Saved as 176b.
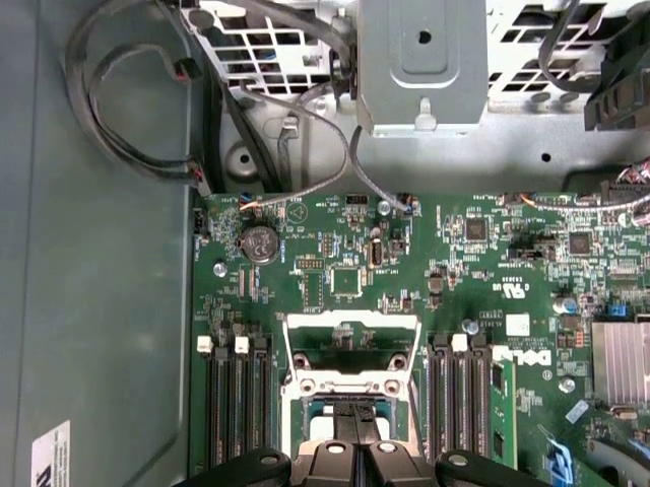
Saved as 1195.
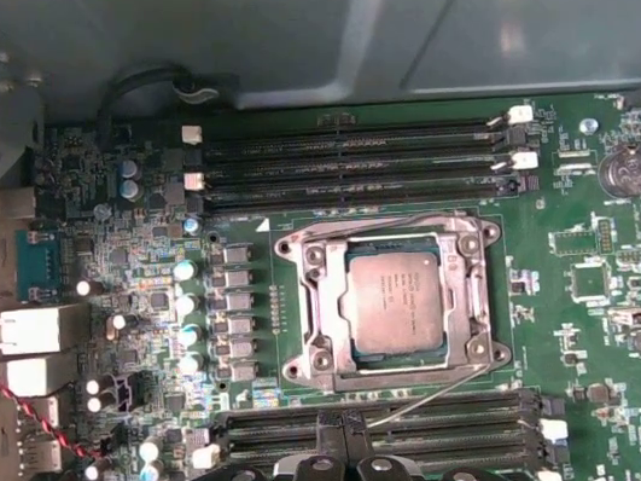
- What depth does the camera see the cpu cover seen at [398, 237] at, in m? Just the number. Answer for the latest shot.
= 0.216
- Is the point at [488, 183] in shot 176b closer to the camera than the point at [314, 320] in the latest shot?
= No.
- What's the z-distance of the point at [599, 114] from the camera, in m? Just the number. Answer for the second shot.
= 0.228
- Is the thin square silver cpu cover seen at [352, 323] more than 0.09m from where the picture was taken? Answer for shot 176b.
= Yes.
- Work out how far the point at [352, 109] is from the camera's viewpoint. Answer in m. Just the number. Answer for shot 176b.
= 0.251
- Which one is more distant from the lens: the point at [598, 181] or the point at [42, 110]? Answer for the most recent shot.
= point at [598, 181]
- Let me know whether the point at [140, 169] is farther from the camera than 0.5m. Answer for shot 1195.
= No.
